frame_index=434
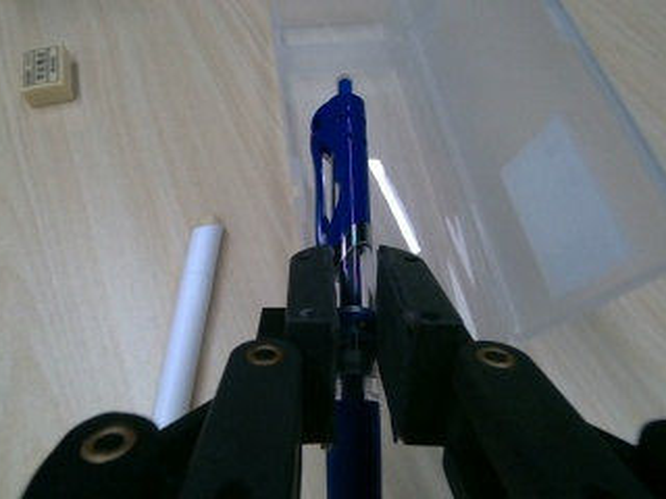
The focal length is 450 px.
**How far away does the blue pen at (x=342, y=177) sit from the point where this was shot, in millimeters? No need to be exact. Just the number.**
101

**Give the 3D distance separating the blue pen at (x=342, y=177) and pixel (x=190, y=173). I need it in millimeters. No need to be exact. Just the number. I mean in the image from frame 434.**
138

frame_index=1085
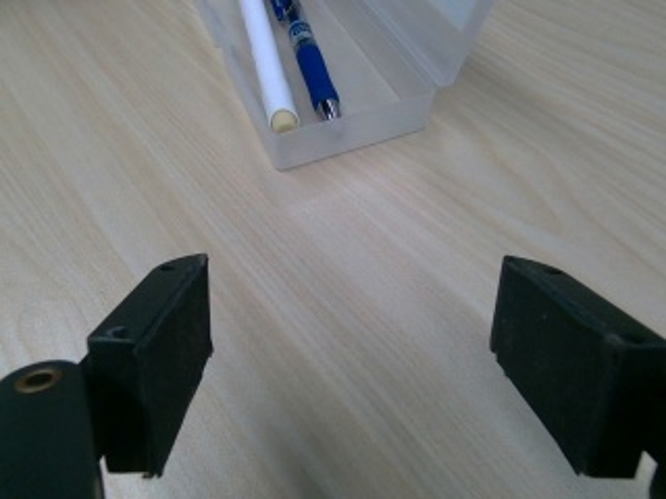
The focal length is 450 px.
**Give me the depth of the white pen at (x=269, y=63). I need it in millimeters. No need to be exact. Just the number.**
198

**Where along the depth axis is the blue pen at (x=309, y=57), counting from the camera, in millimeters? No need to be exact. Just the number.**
204

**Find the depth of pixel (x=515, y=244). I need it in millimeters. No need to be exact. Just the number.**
168

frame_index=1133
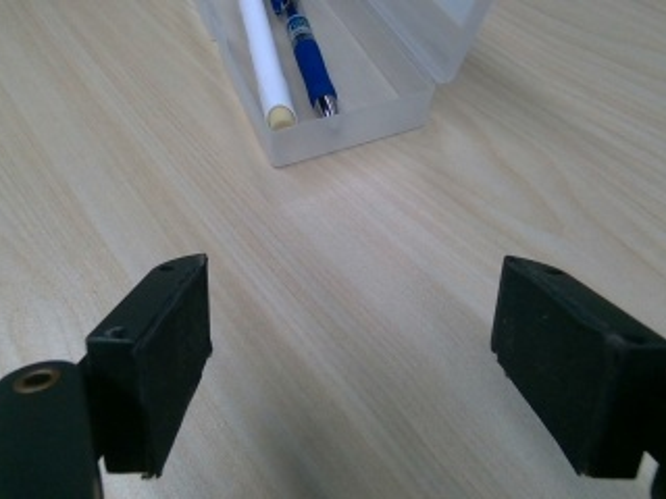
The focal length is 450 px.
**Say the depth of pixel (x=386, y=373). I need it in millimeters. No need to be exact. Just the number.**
138

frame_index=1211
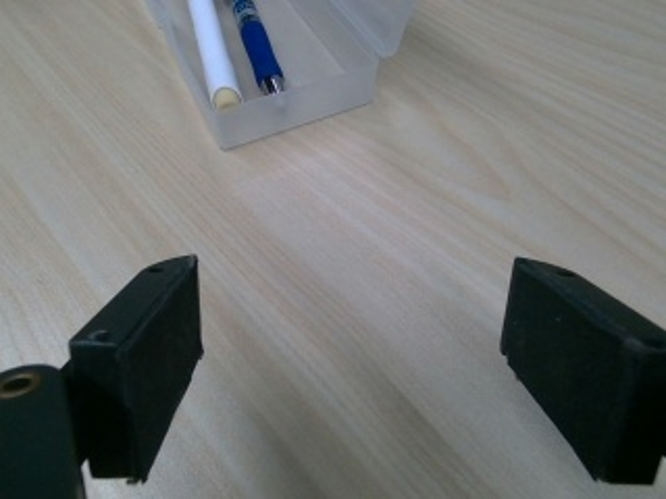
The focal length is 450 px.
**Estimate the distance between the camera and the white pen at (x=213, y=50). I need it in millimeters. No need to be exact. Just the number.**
188

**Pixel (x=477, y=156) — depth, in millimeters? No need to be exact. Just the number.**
181

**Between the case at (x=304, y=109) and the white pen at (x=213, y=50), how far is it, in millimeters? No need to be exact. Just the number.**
49

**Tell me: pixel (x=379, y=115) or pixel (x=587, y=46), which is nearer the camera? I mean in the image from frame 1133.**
pixel (x=379, y=115)

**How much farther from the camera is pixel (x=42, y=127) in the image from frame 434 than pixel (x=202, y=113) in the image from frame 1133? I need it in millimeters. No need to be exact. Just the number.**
30

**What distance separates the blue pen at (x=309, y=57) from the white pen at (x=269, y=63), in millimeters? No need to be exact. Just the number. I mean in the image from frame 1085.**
19

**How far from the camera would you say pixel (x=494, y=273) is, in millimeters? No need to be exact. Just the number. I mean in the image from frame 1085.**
161

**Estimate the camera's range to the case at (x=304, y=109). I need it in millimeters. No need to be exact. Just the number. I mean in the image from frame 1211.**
180

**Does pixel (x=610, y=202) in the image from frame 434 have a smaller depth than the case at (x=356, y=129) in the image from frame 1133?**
Yes

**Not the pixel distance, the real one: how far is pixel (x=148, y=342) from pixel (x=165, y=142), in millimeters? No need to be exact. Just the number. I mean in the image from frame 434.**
104

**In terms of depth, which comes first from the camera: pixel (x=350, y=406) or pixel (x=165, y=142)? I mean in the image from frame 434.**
pixel (x=350, y=406)

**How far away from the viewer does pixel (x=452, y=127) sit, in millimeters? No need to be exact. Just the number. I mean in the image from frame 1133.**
197

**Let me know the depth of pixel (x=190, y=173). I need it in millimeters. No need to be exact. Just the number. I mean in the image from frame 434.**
218

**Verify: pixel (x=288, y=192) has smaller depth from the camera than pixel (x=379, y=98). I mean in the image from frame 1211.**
Yes

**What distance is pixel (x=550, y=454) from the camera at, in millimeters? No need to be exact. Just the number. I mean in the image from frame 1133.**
128

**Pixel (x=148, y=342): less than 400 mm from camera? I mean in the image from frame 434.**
Yes

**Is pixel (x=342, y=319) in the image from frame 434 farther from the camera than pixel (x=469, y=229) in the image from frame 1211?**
No

